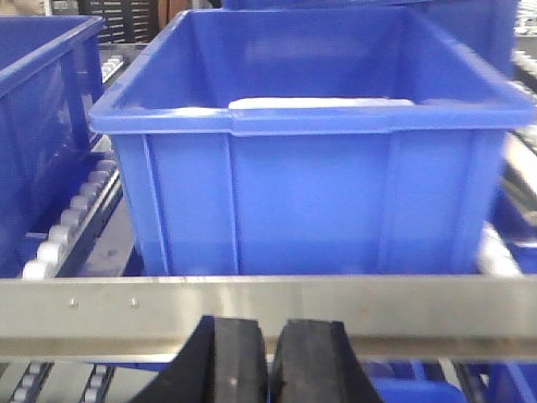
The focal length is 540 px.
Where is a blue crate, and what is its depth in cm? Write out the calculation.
Position in the image: (378, 185)
Edges: (115, 142), (502, 139)
Size in pixels = √((502 − 115)² + (142 − 139)²) = 387 px
True size ≈ 32.1 cm
Distance = focal length × true size ÷ size in pixels = 540 × 32.1 ÷ 387 = 44.8 cm
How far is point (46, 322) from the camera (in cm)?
51.6
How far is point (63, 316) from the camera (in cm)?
51.3
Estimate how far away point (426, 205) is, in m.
0.479
